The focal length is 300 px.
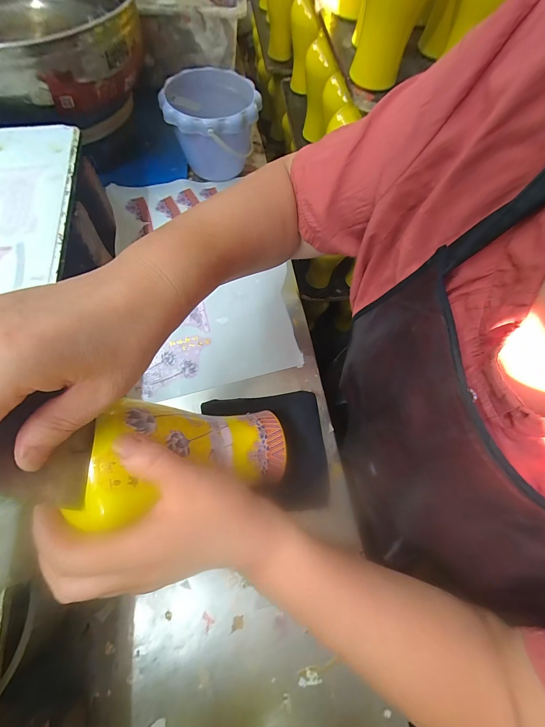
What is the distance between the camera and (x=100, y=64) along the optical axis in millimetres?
407

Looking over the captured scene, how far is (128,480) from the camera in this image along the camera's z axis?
192 millimetres

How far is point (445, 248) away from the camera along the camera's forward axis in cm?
21.8

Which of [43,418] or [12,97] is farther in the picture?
[12,97]

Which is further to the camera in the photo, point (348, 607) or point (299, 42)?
point (299, 42)

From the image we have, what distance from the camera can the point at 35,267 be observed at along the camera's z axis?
11.97 inches

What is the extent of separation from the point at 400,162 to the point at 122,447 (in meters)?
0.269

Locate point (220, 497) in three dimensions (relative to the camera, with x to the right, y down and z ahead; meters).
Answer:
(-0.034, 0.088, 0.197)

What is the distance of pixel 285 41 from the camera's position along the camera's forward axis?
1116mm

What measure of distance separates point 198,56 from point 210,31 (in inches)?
1.97

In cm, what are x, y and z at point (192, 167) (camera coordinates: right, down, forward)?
(-15.5, -37.7, 57.7)

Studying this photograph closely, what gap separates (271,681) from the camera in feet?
0.953

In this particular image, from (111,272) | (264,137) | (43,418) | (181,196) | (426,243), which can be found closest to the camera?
(43,418)

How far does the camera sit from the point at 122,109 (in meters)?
0.501

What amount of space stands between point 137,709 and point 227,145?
71.8 centimetres

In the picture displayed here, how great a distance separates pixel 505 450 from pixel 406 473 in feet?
0.261

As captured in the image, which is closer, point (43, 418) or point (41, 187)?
point (43, 418)

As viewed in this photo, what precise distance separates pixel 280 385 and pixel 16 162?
1.389 feet

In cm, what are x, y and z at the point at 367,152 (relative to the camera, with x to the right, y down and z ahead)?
(7.1, -15.9, 22.5)

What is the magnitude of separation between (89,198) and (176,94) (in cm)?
29.2

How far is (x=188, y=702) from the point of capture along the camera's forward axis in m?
0.281

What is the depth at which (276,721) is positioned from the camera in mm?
278

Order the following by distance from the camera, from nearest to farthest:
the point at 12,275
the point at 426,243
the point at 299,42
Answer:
the point at 426,243 → the point at 12,275 → the point at 299,42
